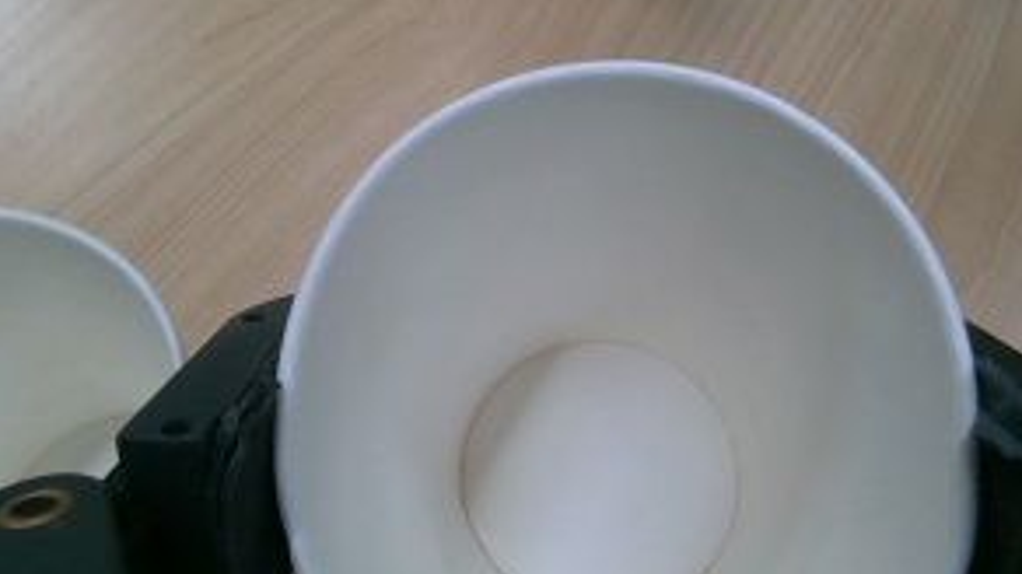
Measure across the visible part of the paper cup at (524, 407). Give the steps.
Real size ~ 7.2 cm
Endpoints: (281, 407), (971, 407)
Apparent size = 971 - 281 = 690 px
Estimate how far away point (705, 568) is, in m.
0.121
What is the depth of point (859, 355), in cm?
9.0
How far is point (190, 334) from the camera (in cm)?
19.4
